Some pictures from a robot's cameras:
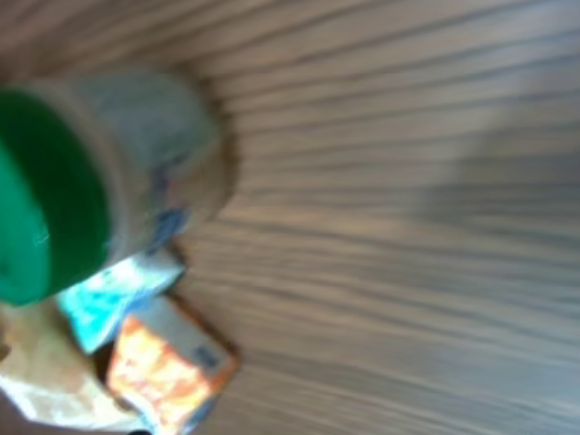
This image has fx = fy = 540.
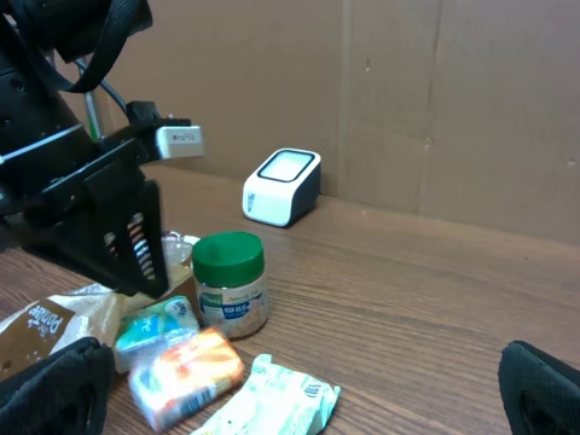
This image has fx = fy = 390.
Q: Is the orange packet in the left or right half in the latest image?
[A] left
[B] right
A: [A]
